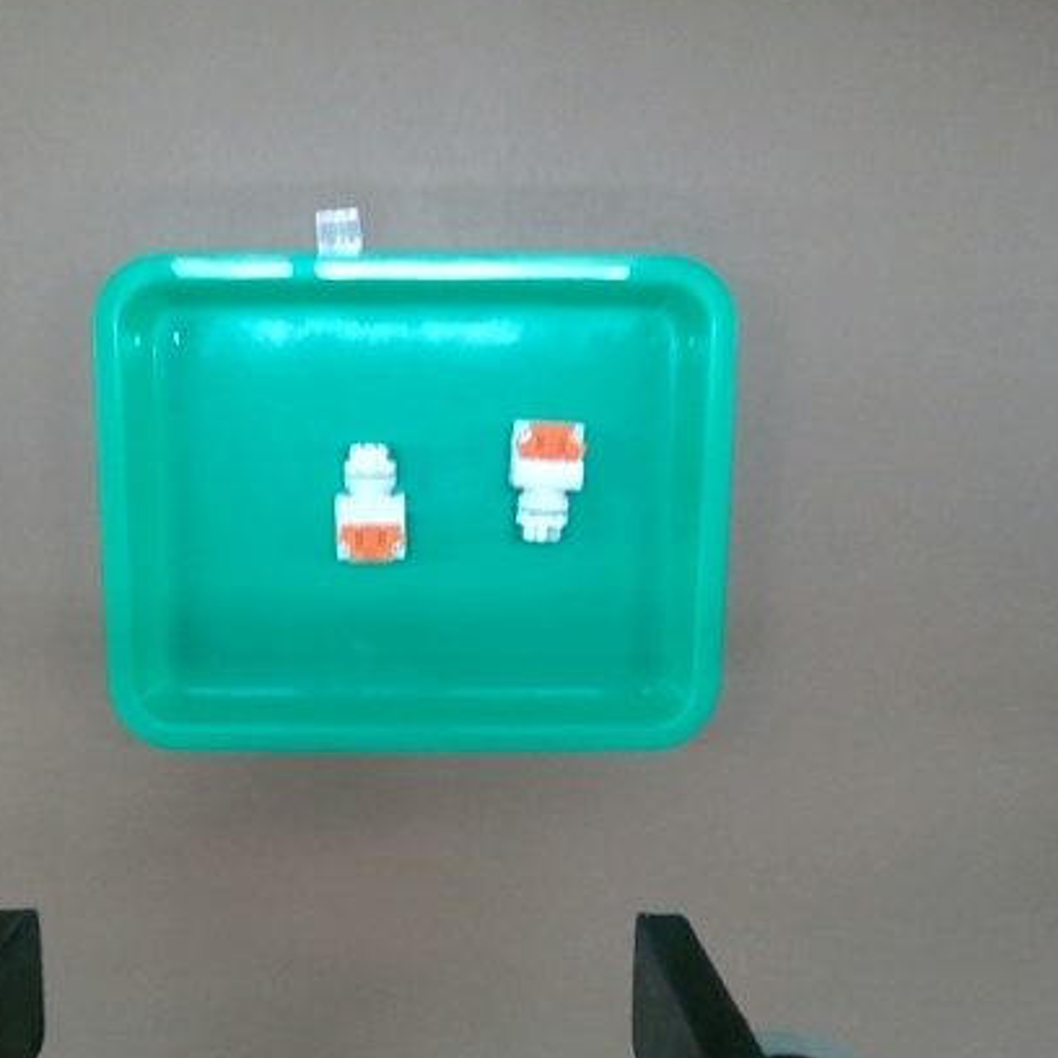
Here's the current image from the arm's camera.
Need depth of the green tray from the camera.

54.5 cm

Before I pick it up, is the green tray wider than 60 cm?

no

